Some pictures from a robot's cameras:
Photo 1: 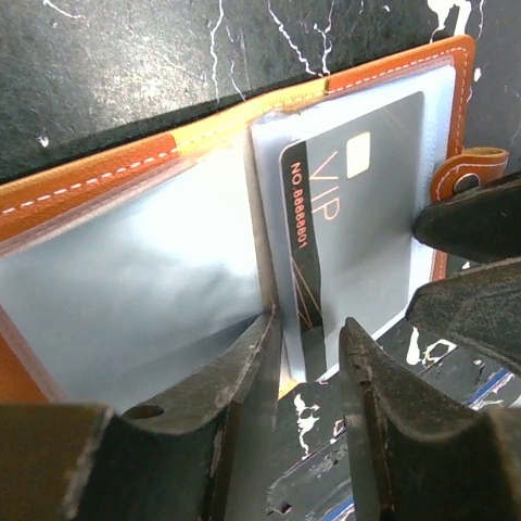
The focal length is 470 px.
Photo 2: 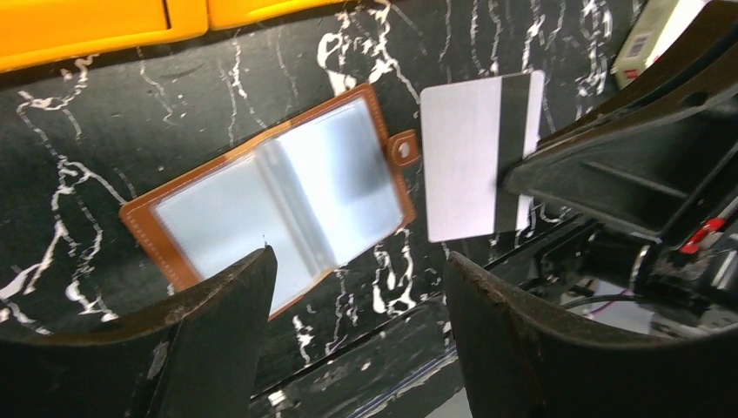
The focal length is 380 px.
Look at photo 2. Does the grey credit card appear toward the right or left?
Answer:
Right
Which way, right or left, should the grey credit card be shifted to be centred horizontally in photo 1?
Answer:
Left
